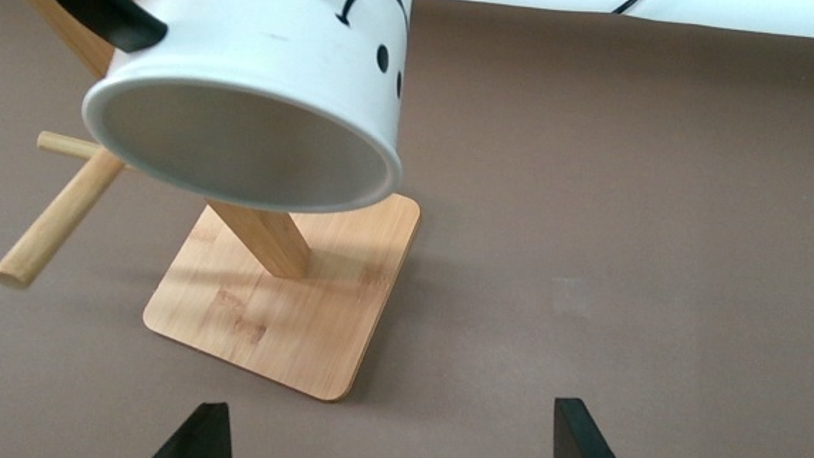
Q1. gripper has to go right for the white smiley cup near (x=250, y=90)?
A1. no

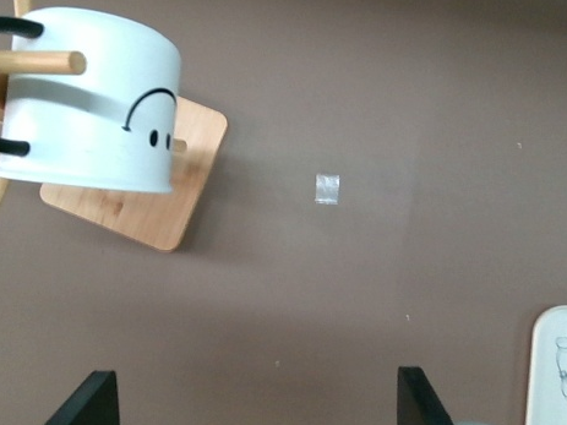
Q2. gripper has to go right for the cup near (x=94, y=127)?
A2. no

